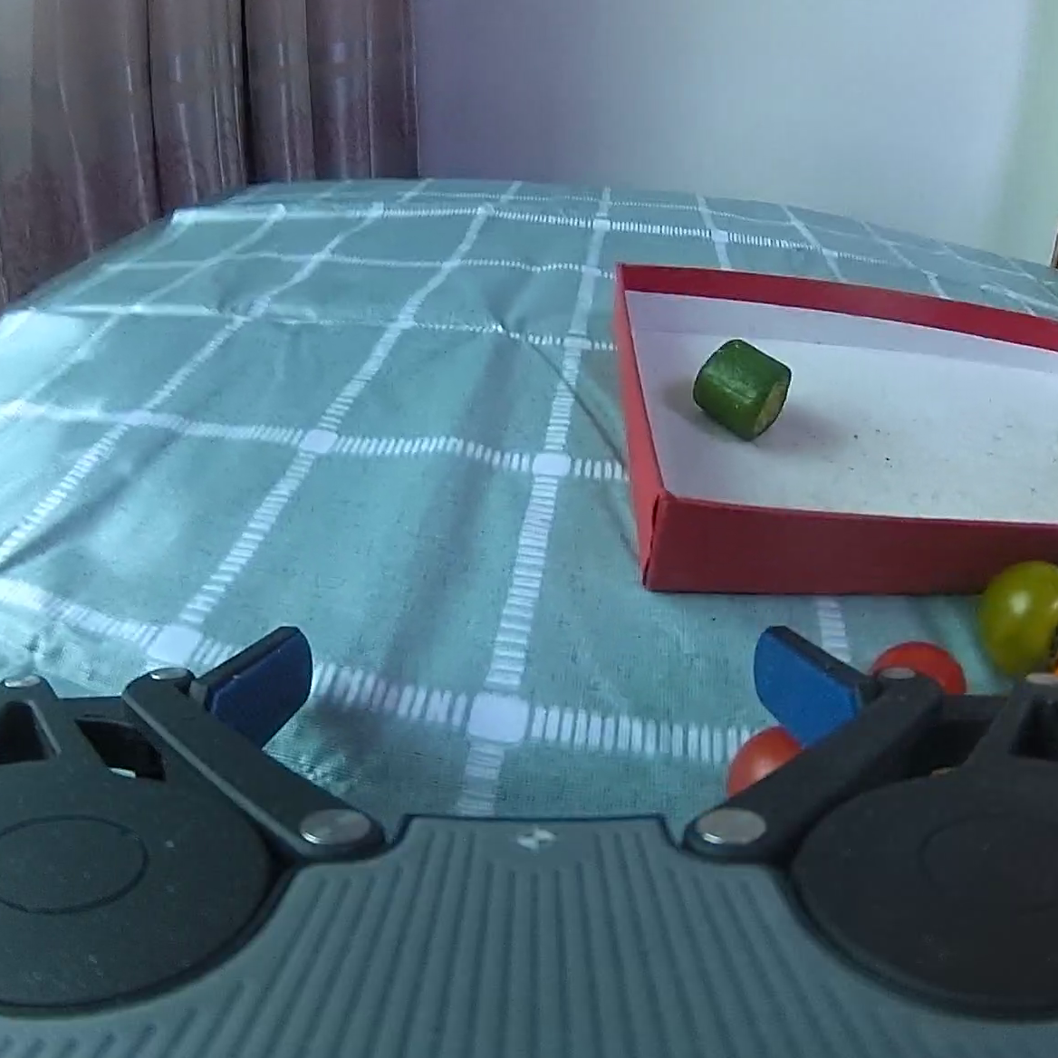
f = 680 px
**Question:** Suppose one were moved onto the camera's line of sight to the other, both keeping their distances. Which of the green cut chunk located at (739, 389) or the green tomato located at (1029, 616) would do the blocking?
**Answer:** the green tomato

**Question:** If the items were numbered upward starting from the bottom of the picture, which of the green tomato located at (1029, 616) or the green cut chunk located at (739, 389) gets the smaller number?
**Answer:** the green tomato

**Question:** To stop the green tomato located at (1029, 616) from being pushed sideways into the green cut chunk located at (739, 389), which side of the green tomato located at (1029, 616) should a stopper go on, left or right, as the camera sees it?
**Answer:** left

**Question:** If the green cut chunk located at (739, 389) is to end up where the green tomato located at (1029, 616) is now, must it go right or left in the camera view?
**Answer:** right

